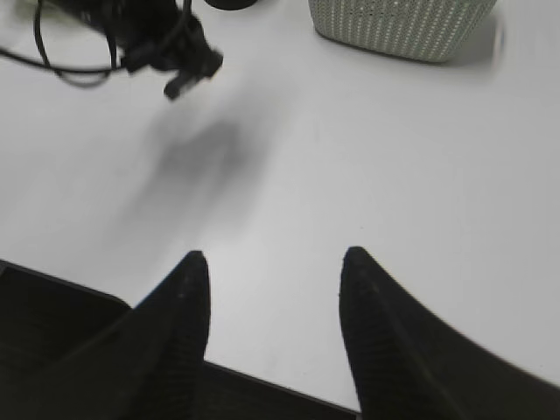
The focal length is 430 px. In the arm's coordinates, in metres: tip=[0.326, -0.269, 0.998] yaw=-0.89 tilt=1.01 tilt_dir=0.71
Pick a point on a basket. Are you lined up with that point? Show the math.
Basket: at (416, 30)
Spot straight below the gripper: (287, 398)
Error right in the picture ≈ 0.138 m
Error up in the picture ≈ 0.322 m
Picture right, in the arm's axes = (cos(yaw), sin(yaw)) = (cos(-0.89), sin(-0.89)) = (0.629, -0.777)
Picture up, in the arm's axes = (-sin(yaw), cos(yaw)) = (0.777, 0.629)
Move = error right × picture right + error up × picture up = 0.138 × (0.629, -0.777) + 0.322 × (0.777, 0.629) = (0.337, 0.095) m
Goal = tip + move = (0.326, -0.269) + (0.337, 0.095) = (0.663, -0.174) m
Length of the move = √(0.337² + 0.095²) = 0.350 m
Lined up (within 0.02 m)? 0.350 ≥ 0.02, so no
